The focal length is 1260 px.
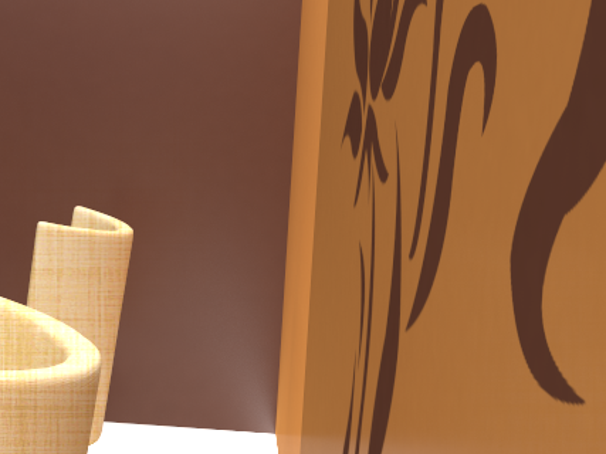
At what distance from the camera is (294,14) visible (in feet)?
16.2

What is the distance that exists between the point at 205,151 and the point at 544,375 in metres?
4.09

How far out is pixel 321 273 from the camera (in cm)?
314

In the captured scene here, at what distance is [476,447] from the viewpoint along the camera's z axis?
1174 millimetres

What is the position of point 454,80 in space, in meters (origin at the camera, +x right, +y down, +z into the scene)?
(0.16, -0.16, 1.38)

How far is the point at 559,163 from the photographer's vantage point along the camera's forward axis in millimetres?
929

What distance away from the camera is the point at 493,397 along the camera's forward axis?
111 cm

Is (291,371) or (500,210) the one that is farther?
(291,371)

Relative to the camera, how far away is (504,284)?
1.09 metres

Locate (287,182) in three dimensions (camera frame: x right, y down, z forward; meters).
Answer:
(-0.06, -0.18, 5.00)

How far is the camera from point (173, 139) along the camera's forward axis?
16.3 feet

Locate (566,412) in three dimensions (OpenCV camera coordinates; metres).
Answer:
(0.18, 0.12, 0.88)

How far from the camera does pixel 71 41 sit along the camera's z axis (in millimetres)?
4901

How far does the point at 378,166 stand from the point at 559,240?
3.75 feet

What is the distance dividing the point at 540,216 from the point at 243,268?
4064mm

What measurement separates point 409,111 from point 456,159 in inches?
15.2

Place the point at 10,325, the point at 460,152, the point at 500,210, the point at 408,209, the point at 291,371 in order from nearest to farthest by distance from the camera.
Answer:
the point at 500,210
the point at 460,152
the point at 408,209
the point at 10,325
the point at 291,371

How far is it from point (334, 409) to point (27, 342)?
32.6 inches

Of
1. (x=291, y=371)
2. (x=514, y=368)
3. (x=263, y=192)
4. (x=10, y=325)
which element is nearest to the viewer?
(x=514, y=368)

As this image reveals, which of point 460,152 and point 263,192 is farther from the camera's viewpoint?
point 263,192

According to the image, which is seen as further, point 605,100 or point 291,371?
point 291,371

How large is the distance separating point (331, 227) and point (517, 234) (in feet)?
6.12

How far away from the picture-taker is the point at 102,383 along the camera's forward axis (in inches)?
145
